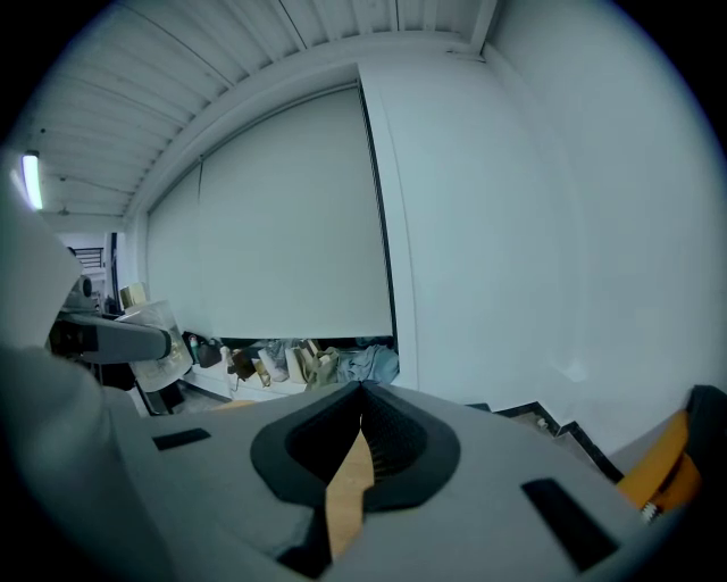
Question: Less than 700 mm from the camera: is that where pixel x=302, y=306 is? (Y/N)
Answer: N

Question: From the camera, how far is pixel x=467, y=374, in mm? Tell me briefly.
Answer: I'd say 801 mm.

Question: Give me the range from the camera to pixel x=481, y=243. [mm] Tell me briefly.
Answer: About 735 mm from the camera.

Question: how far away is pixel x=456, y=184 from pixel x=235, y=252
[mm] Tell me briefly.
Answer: My estimate is 1577 mm.

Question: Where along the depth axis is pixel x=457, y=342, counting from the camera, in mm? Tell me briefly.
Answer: About 797 mm.

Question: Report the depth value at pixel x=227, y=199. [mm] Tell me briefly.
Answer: 1147 mm or so.

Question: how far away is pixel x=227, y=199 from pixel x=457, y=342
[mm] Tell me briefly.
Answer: 1995 mm or so.

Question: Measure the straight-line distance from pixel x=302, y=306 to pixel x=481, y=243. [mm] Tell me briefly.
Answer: It's about 1120 mm.

